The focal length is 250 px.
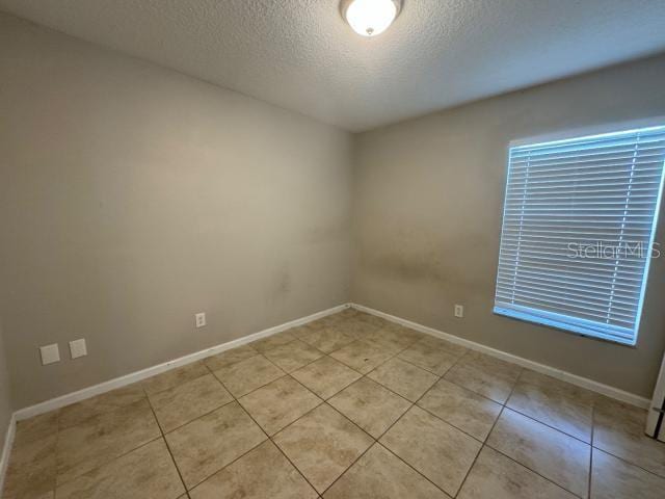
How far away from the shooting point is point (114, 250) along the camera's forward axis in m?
1.78

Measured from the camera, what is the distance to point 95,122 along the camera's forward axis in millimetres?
1652

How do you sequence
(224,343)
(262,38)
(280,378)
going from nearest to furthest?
1. (262,38)
2. (280,378)
3. (224,343)

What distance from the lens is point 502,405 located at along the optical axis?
1.75 m

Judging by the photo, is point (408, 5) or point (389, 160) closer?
point (408, 5)

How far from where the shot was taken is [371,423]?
1.58 metres

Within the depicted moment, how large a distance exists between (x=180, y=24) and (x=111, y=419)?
2412 mm

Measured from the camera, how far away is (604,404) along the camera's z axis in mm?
1773

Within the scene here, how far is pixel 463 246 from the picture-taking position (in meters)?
2.50

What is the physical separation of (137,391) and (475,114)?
11.8ft

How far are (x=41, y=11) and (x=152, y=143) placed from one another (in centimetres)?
75

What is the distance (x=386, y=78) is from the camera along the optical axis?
6.46 ft

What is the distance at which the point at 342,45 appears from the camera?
5.24 ft

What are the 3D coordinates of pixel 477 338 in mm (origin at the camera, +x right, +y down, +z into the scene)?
(1418, 869, 2471)

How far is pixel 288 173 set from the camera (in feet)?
8.87

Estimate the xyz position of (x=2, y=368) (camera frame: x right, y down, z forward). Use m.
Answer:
(-1.86, 0.67, 1.42)

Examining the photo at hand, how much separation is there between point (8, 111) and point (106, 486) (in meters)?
2.04

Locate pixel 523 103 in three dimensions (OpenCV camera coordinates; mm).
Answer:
(1573, -1204, 2084)

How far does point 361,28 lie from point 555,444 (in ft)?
8.46

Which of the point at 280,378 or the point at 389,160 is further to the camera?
the point at 389,160

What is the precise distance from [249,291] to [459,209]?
2239 millimetres

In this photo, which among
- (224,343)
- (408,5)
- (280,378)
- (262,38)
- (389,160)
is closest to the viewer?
(408,5)

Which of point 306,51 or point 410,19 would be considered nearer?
point 410,19
